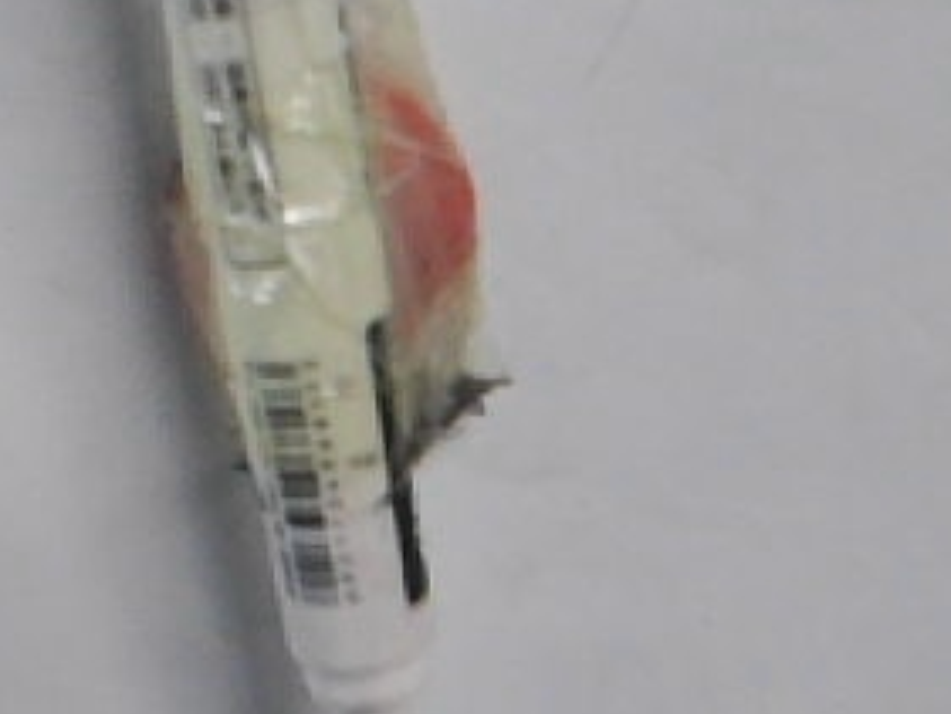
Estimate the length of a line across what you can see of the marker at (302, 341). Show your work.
Actual span ≈ 1.6 cm
Opposite edges: (217, 353), (392, 329)
Span in the image = √((392 - 217)² + (353 - 329)²) = 177 px
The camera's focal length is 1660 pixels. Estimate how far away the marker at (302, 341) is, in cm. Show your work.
Depth = focal length · actual span / span in the image = 1660 · 1.6 / 177 = 15.0 cm
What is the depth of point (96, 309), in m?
0.167
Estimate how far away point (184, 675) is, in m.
0.181
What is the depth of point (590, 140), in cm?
16.9
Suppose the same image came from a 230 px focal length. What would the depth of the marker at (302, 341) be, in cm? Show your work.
Depth = focal length · actual span / span in the image = 230 · 1.6 / 177 = 2.1 cm
